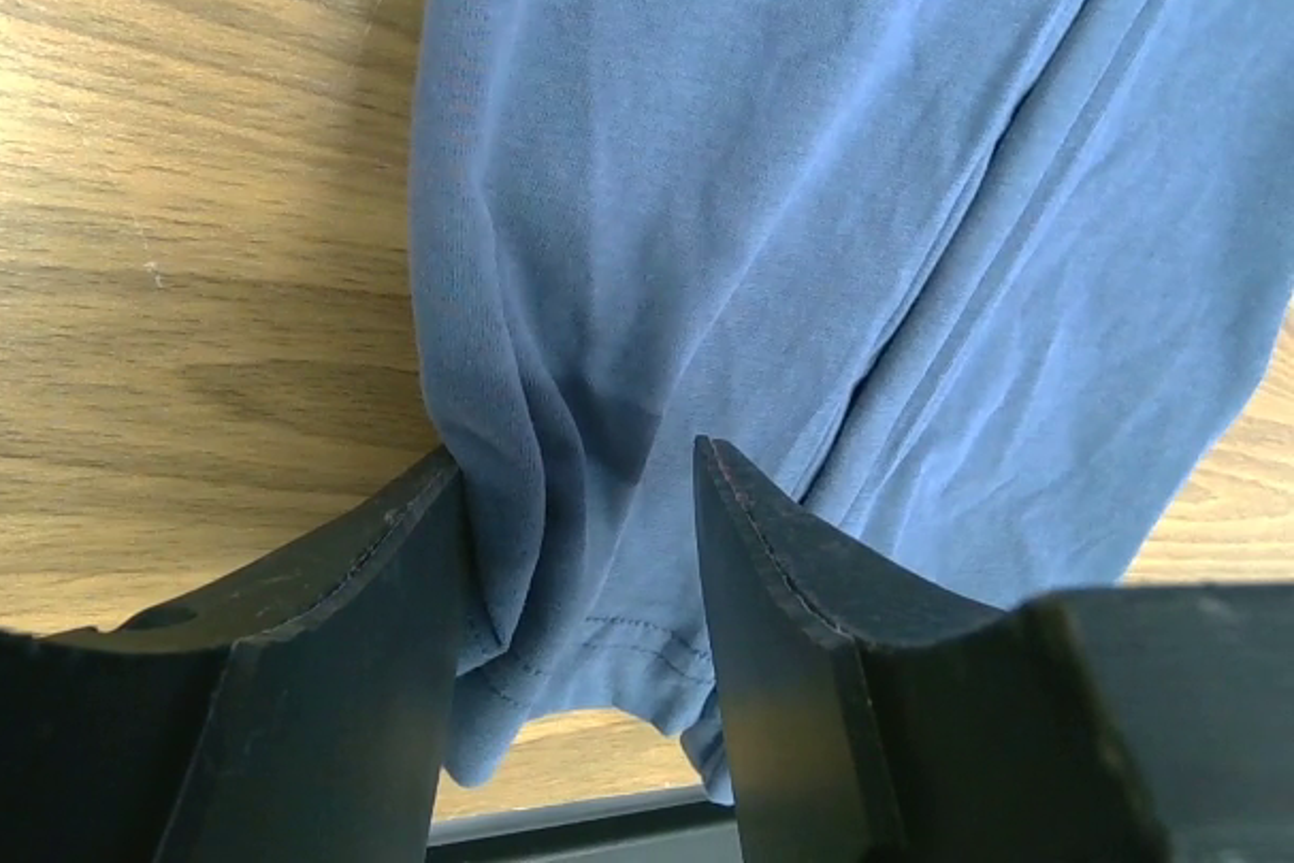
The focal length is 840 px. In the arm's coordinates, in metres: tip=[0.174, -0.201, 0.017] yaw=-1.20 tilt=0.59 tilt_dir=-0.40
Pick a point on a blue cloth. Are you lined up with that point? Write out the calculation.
Blue cloth: at (864, 160)
Going straight down, the gripper lands at: (578, 445)
Gap right in the picture ≈ 0.060 m
Gap up in the picture ≈ 0.045 m
Picture right, in the arm's axes = (cos(yaw), sin(yaw)) = (cos(-1.20), sin(-1.20)) = (0.362, -0.932)
Picture up, in the arm's axes = (-sin(yaw), cos(yaw)) = (0.932, 0.362)
Move = gap right × picture right + gap up × picture up = 0.060 × (0.362, -0.932) + 0.045 × (0.932, 0.362) = (0.064, -0.040) m
New position = tip + move = (0.174, -0.201) + (0.064, -0.040) = (0.238, -0.241) m
Distance to move = √(0.064² + (-0.040)²) = 0.075 m
Lined up (within 0.02 m)? 0.075 ≥ 0.02, so no
